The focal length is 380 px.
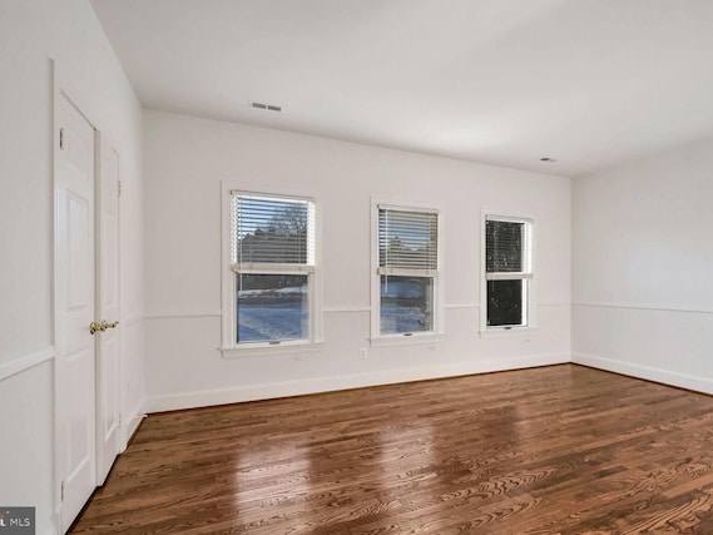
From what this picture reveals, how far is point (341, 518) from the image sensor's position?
2.04 meters

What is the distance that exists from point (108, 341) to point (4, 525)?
1.24 metres

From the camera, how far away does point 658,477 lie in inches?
98.7

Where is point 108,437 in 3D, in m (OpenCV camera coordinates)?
(-1.63, 1.12, 2.47)

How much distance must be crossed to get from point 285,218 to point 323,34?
202cm

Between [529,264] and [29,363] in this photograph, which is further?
[529,264]

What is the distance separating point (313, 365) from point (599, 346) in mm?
4234

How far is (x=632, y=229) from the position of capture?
5.20 m

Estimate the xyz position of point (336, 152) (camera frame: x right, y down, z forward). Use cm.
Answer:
(-23, -133, 440)

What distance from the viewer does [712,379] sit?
439cm

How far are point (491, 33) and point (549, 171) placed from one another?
3.73 metres

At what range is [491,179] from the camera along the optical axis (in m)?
5.40

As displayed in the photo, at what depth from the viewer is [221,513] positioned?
2.07 m

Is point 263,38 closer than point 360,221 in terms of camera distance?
Yes

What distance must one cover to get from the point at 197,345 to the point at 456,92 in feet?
11.0

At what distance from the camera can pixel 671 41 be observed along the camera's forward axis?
2539 millimetres

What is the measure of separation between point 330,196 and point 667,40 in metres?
3.03

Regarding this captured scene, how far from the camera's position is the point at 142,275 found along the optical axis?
137 inches

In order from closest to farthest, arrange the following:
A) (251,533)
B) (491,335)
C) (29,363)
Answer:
(29,363), (251,533), (491,335)

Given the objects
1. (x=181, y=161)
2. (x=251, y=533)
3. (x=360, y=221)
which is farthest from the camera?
(x=360, y=221)

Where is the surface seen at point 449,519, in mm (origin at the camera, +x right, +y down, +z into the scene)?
(494, 1346, 2043)

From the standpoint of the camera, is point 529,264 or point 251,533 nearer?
point 251,533

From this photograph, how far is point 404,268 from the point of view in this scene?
15.6 ft
